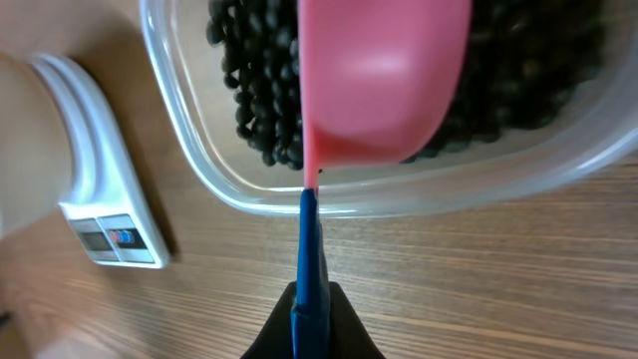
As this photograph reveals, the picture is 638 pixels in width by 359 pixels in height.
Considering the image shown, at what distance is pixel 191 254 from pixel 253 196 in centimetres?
20.1

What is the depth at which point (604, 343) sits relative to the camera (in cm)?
14.8

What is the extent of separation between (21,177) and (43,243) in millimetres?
384

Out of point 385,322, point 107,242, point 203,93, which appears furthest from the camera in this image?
point 107,242

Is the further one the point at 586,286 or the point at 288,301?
the point at 586,286

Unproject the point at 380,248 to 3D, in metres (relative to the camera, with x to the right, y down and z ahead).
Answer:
(0.039, 0.042, 0.194)

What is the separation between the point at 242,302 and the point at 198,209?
0.09 meters

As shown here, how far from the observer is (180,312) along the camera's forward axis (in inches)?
13.75

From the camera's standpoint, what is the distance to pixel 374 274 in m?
0.20

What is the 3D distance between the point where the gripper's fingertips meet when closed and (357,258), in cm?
11.5

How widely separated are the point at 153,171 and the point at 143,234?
60mm

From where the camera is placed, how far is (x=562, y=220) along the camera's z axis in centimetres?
14.1

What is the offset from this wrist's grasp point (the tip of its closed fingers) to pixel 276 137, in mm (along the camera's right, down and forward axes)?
(-17, -53, 47)

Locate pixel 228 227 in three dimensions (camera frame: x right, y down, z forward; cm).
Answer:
(-7.0, 4.0, 26.2)

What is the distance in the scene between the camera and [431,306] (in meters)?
0.19

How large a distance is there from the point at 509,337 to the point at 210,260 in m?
0.23

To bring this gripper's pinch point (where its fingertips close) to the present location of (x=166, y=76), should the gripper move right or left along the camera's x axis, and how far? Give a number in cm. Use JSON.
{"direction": "left", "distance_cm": 6.4}

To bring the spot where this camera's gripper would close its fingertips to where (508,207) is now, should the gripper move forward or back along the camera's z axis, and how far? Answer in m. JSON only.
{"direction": "forward", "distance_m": 0.056}

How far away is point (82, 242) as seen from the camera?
1.245ft

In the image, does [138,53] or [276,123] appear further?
[138,53]

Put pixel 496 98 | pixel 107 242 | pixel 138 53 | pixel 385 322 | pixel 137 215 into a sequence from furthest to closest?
pixel 107 242 → pixel 137 215 → pixel 138 53 → pixel 385 322 → pixel 496 98

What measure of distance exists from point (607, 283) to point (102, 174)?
14.06 inches

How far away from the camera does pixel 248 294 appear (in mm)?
276

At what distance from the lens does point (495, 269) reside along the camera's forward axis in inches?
6.40

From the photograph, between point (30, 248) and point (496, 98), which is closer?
point (496, 98)

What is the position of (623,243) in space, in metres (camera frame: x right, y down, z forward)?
(0.127, 0.027, 0.133)

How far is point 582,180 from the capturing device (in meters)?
0.13
